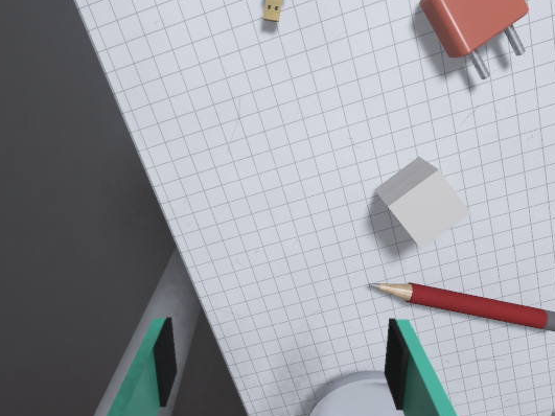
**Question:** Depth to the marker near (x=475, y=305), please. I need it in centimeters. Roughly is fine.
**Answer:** About 27 cm.

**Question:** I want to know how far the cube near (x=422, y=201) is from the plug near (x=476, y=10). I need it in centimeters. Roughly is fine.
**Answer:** Roughly 9 cm.

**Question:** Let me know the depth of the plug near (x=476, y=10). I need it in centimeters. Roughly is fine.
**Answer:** That's 21 cm.

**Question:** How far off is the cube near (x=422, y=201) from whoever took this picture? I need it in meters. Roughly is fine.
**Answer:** The camera is 0.23 m from the cube near (x=422, y=201).

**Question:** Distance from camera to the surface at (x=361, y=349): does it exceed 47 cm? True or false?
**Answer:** false

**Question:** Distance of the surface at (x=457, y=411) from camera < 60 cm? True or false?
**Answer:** true

